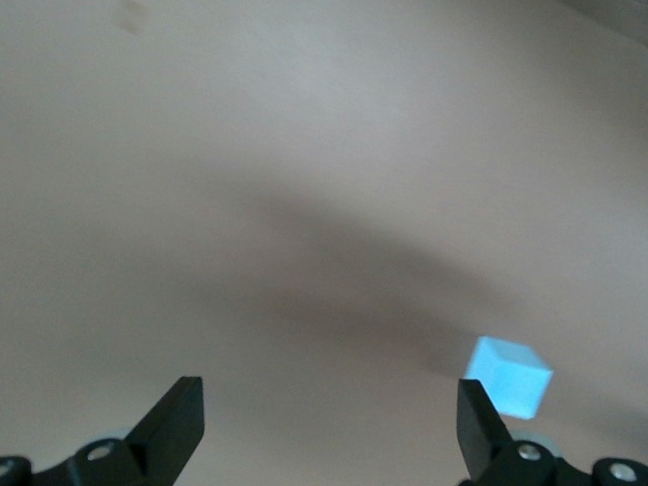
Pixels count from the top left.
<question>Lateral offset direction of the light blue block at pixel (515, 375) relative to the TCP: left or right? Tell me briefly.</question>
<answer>Right, judging by the image.</answer>
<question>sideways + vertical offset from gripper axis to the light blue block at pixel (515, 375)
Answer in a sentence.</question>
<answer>The gripper should go 17.9 centimeters right and 12.8 centimeters down.</answer>
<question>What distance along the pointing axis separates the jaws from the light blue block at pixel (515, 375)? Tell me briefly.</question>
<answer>About 29.1 centimeters along the axis.</answer>
